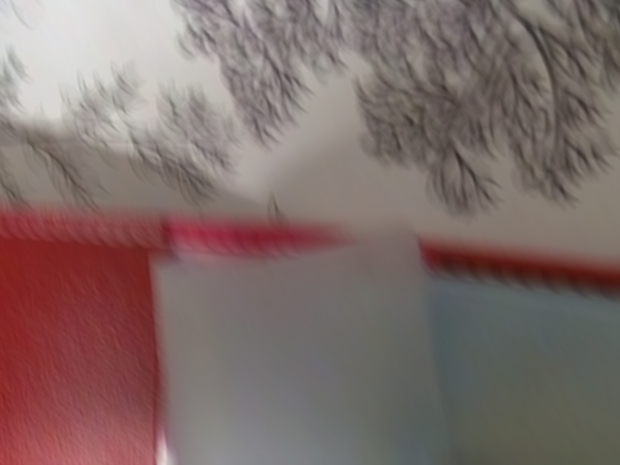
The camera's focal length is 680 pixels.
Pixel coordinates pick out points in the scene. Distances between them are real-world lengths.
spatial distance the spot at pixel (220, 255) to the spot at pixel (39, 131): 5.6 cm
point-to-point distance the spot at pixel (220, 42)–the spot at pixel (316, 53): 1.7 cm
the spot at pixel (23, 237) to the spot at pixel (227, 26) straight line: 4.8 cm
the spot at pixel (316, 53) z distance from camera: 10.0 cm
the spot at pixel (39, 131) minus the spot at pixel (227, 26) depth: 2.5 cm
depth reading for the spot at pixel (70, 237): 10.6 cm
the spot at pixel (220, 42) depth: 10.8 cm
